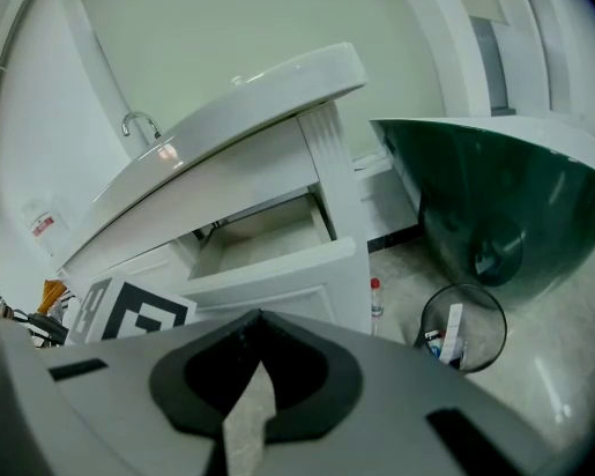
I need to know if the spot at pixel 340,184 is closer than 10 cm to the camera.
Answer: No.
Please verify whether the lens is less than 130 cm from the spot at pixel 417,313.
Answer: Yes.
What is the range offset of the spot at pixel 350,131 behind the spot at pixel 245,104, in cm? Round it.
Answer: 58
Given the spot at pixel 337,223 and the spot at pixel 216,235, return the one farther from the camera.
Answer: spot at pixel 216,235
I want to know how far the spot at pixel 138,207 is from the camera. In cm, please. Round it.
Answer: 21
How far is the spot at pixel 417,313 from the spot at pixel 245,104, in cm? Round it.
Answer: 84
